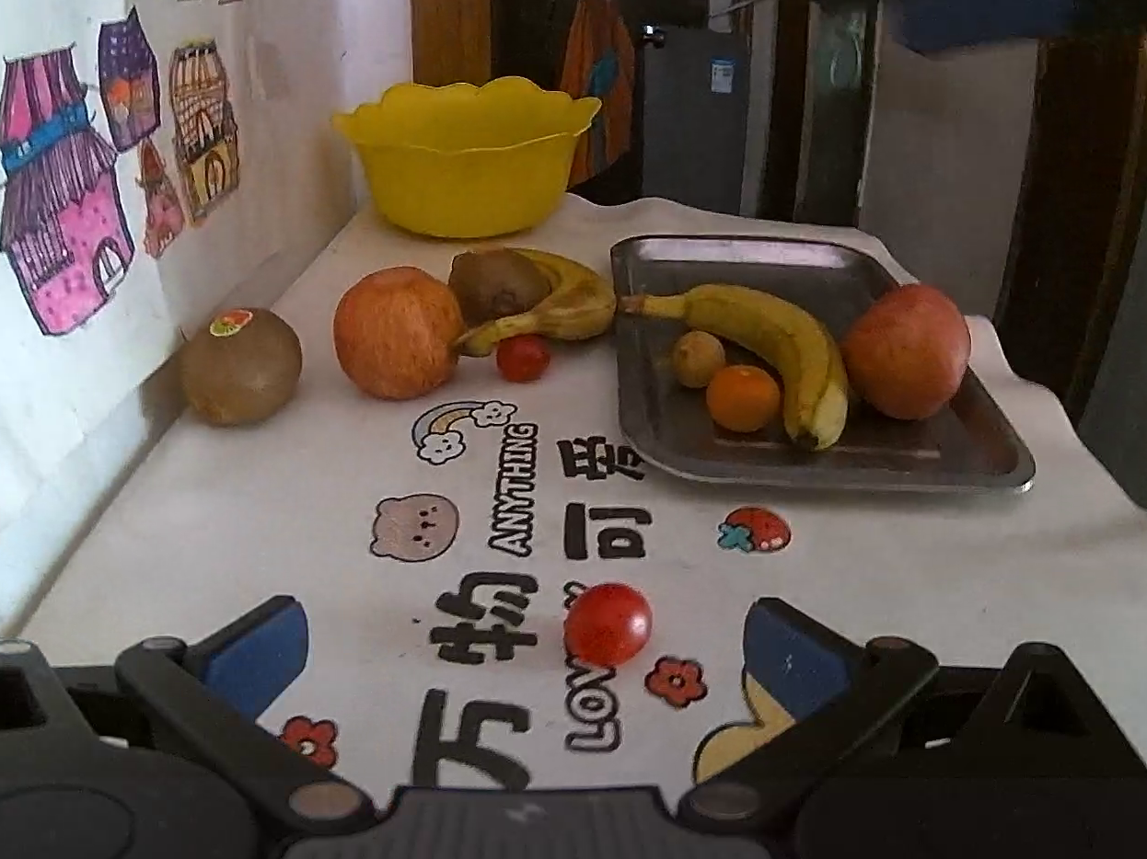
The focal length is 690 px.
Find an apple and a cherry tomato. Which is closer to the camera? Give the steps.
Apple: at (399, 331), depth ≈ 29.8 cm
Cherry tomato: at (608, 624), depth ≈ 18.6 cm
Compare the depths: 18.6 < 29.8
Closer to the camera: cherry tomato
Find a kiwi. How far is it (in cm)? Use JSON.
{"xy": [242, 366], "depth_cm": 28.7}
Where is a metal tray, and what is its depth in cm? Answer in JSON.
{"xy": [963, 449], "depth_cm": 28.2}
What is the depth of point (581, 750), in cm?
16.9
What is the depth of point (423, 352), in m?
0.304
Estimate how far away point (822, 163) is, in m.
2.158
